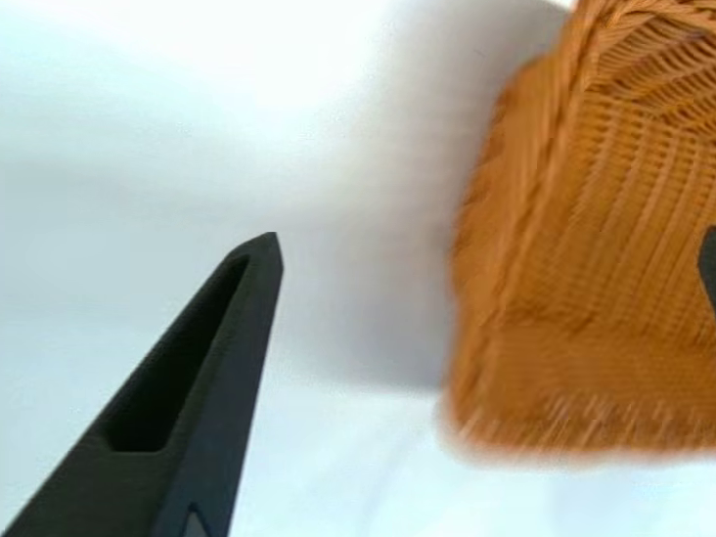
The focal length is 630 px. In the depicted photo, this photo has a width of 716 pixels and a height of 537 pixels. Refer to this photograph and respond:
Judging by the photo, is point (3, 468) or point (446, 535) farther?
point (446, 535)

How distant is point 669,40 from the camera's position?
0.235 m

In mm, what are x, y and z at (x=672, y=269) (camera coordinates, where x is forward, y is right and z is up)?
(347, 184, 0)

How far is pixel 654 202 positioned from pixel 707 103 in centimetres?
6.4

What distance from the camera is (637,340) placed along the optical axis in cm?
35.0

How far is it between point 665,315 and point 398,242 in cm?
17.2

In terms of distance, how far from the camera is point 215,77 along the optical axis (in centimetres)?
26.3

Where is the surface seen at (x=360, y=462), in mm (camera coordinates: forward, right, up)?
(349, 2, -107)

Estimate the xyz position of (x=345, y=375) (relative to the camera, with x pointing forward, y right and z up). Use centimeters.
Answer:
(32.8, -0.5, -5.5)

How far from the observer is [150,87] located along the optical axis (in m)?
0.257

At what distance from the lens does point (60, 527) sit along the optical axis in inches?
2.77

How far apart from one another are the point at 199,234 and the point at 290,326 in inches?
2.42

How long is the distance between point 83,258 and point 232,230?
0.192 feet

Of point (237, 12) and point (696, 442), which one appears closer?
point (237, 12)

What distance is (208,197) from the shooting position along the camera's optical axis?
0.911 feet

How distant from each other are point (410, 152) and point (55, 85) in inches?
5.63

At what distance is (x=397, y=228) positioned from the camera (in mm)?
308

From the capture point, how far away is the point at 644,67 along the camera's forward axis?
26.3cm

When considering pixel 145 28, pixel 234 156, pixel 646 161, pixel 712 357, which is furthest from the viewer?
pixel 712 357

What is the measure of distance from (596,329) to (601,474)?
13.4cm

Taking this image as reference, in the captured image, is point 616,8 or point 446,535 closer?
point 616,8

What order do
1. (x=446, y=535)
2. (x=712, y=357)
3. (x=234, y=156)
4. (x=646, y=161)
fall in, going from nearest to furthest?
(x=234, y=156) < (x=646, y=161) < (x=712, y=357) < (x=446, y=535)

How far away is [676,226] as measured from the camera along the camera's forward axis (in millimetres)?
340
